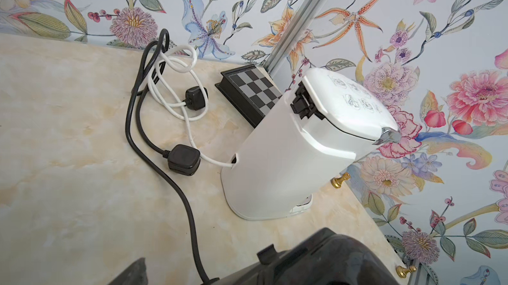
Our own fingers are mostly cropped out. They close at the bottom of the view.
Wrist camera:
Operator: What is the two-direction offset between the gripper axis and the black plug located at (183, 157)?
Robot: left 107 mm; down 66 mm
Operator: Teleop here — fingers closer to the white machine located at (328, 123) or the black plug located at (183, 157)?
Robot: white machine
